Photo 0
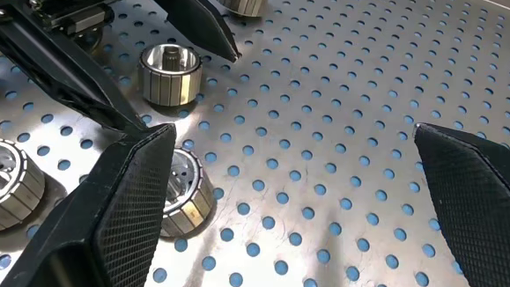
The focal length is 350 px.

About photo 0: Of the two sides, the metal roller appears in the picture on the left.
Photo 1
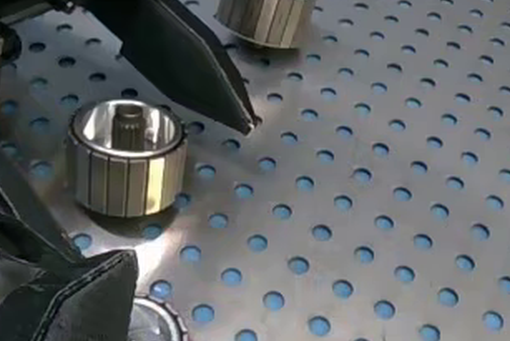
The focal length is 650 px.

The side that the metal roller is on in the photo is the left.
